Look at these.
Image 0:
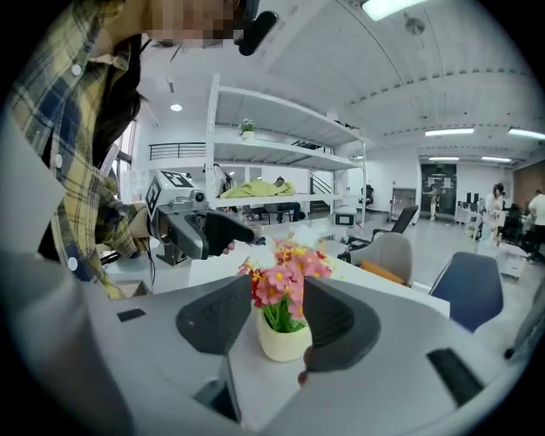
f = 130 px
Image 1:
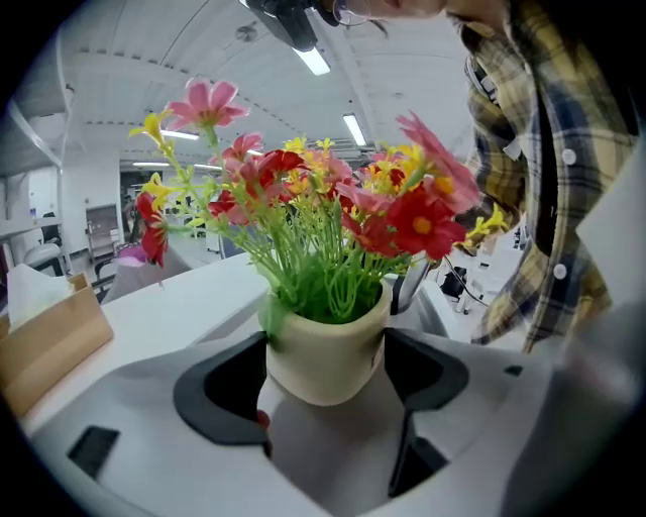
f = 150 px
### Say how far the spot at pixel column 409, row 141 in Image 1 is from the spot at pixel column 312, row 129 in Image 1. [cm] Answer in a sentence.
My estimate is 239.2 cm.

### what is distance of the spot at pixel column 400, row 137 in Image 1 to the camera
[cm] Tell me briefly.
Depth: 288.3 cm.

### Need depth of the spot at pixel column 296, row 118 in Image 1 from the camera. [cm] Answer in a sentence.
The depth is 252.3 cm.

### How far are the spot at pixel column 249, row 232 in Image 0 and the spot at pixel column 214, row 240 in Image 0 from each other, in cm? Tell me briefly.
About 6.5 cm apart.

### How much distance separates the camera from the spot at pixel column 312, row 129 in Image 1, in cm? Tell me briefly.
Somewhere near 299.7 cm.

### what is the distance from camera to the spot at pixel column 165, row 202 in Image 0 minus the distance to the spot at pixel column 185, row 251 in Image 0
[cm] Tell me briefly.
Roughly 3.5 cm farther from the camera.

